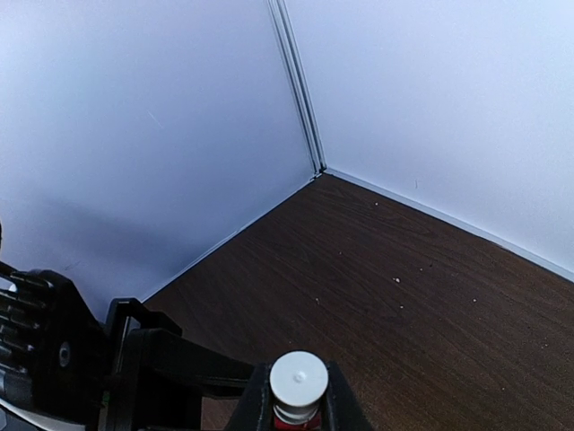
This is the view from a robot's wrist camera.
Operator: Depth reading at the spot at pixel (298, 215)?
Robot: 27.6 inches
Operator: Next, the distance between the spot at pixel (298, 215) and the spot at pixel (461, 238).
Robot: 14.2 inches
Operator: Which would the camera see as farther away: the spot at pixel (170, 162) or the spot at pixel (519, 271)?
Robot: The spot at pixel (170, 162)
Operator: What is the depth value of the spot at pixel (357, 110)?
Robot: 25.2 inches
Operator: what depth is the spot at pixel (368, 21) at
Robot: 18.9 inches
